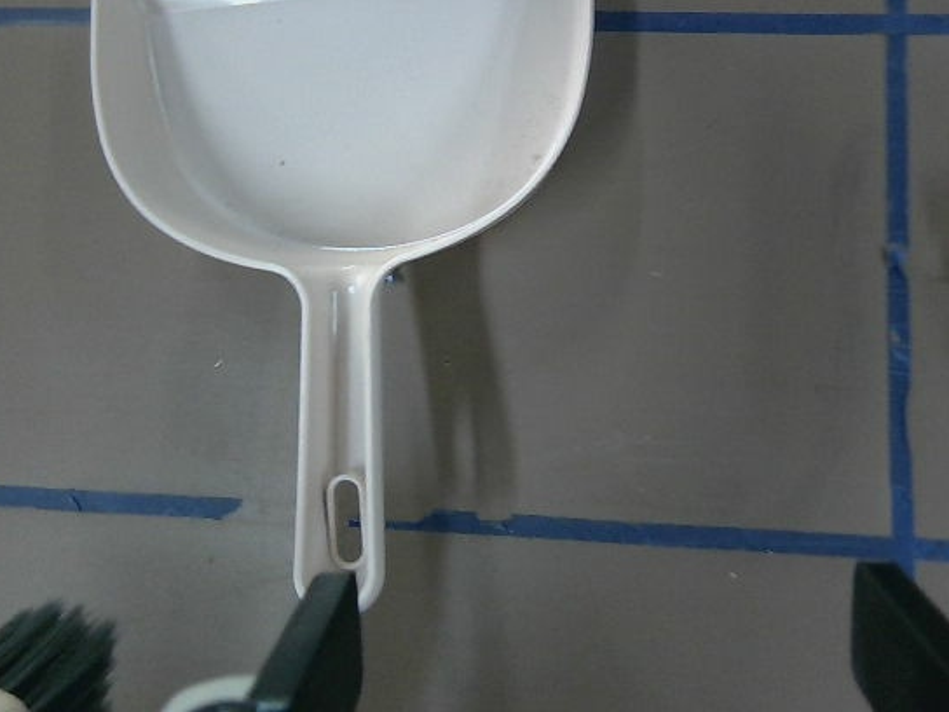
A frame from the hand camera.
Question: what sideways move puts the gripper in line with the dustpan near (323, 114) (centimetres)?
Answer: left: 12 cm

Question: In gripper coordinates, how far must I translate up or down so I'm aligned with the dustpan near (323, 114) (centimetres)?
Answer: up: 12 cm

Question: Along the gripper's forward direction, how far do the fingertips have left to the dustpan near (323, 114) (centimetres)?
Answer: 24 cm

